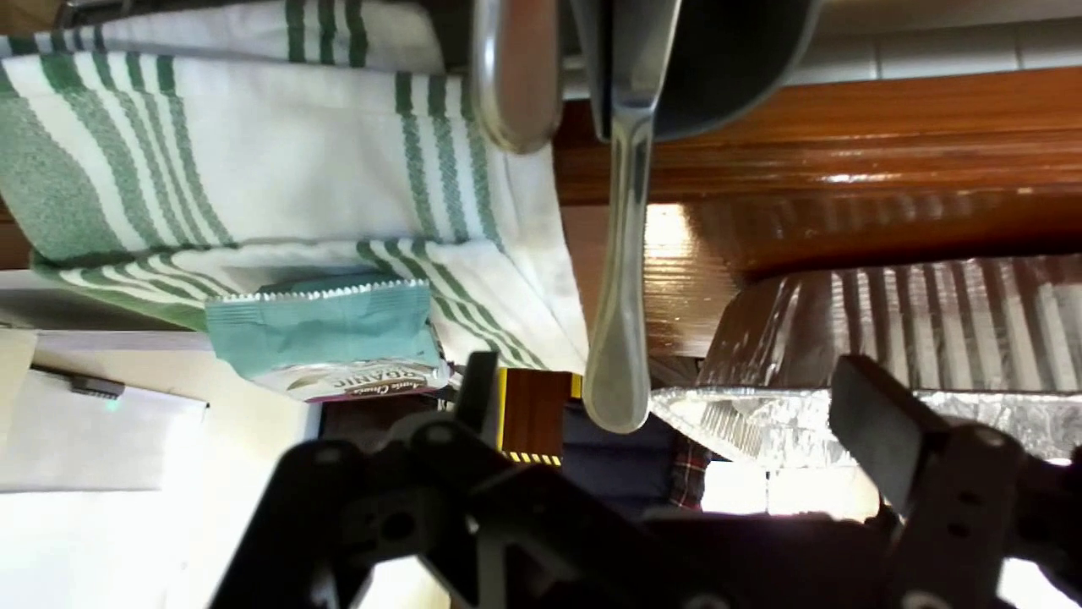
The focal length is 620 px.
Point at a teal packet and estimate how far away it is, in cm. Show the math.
Position in the image: (330, 330)
Edge pixels: (214, 349), (434, 329)
Span in the image = sqrt((434 - 214)**2 + (349 - 329)**2) = 221 px
Real span ~ 8.9 cm
Distance = focal length * real span / span in the image = 620 * 8.9 / 221 = 25.0 cm
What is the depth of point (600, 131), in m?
0.183
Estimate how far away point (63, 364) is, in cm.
213.4
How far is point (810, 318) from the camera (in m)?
0.247
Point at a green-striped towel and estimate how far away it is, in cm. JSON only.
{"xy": [313, 145], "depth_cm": 23.1}
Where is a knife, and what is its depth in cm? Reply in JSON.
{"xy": [626, 254], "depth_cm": 16.7}
